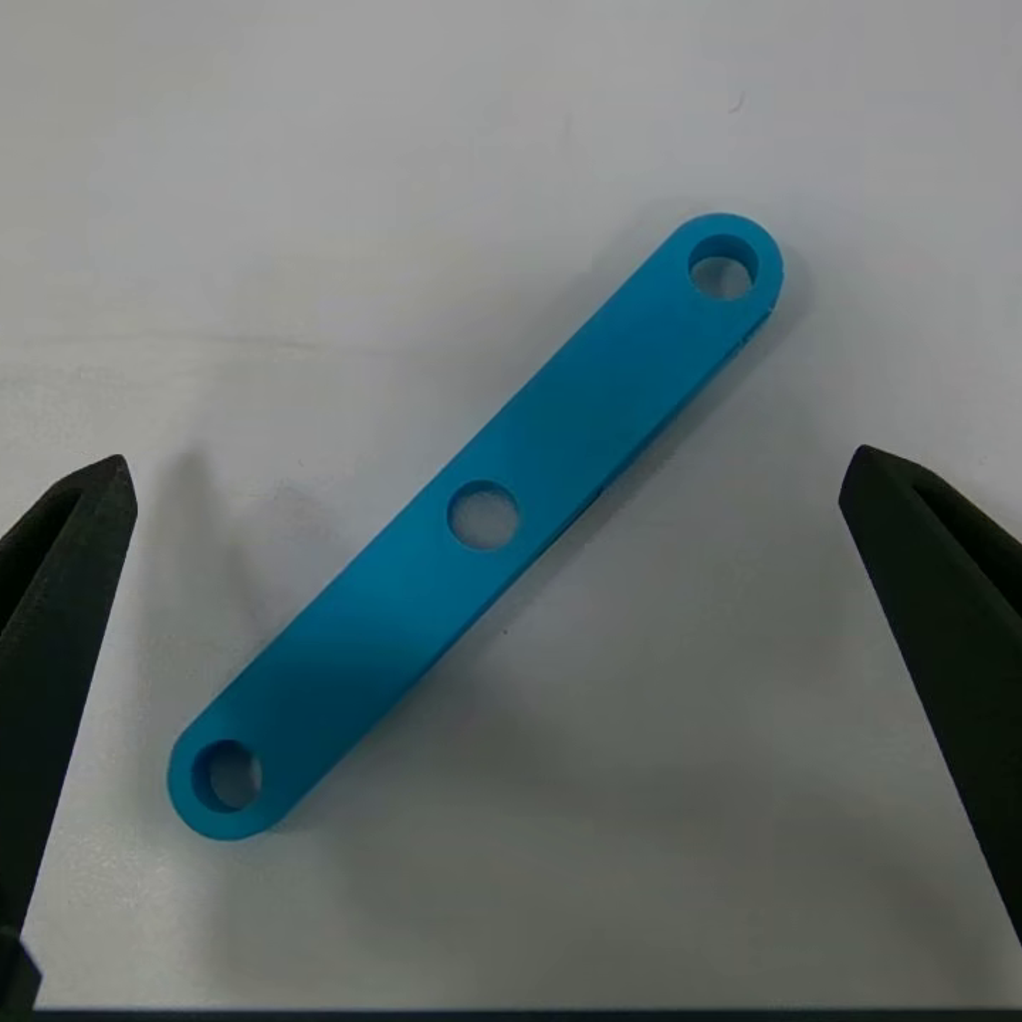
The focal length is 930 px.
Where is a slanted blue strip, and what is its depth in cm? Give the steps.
Location: (375, 629)
Endpoints: (186, 822), (765, 233)
Size in pixels = √((765 − 186)² + (822 − 233)²) = 826 px
True size ≈ 11.8 cm
Depth = focal length × true size ÷ size in pixels = 930 × 11.8 ÷ 826 = 13.3 cm
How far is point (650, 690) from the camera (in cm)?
13.1
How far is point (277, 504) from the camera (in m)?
0.143
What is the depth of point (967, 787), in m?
0.096
